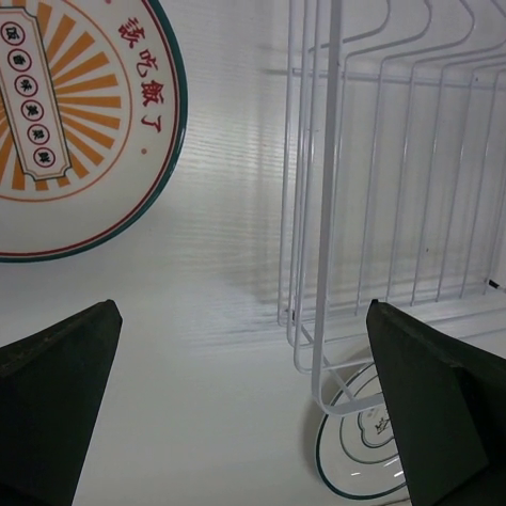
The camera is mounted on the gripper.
Operator: Horizontally, is the orange plate located at column 32, row 117 on the left of the gripper?
A: No B: Yes
Robot: B
Operator: What camera-frame translation would place the grey-ringed plate located at column 368, row 454 exactly where the orange plate located at column 32, row 117 is (left/right, up/down, forward/back)?
A: right 256 mm / up 297 mm / back 193 mm B: left 256 mm / down 297 mm / back 193 mm C: right 256 mm / down 297 mm / back 193 mm D: left 256 mm / up 297 mm / back 193 mm
Robot: D
